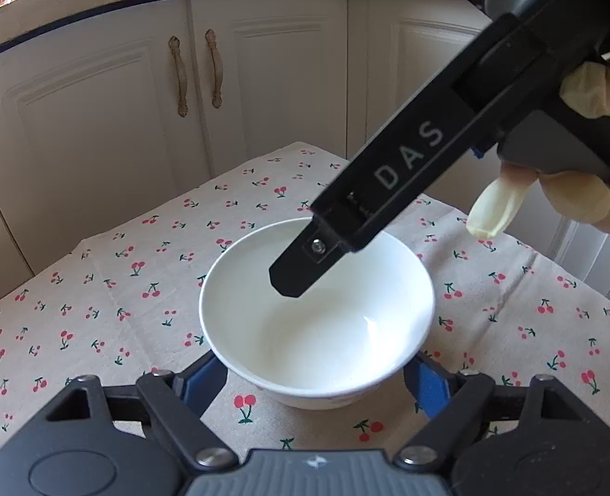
The spot at pixel (154, 380) sits nine centimetres from the camera.
In this image, the depth of the spot at pixel (461, 182) is roughly sixty-seven centimetres.
The vector from the spot at pixel (154, 380) to the spot at pixel (272, 405) has a length of nine centimetres.
Measured from the camera, the farther of the spot at pixel (272, 405) and the spot at pixel (395, 21) is the spot at pixel (395, 21).
The photo places the spot at pixel (568, 96) at a depth of seven centimetres.
Weighing the spot at pixel (558, 355) against the spot at pixel (341, 71) for camera distance, the nearer is the spot at pixel (558, 355).
The vector from the spot at pixel (558, 355) to the spot at pixel (341, 71) has a length of seventy-three centimetres.
The distance of the spot at pixel (568, 96) from the spot at pixel (395, 21) is about sixty-six centimetres.
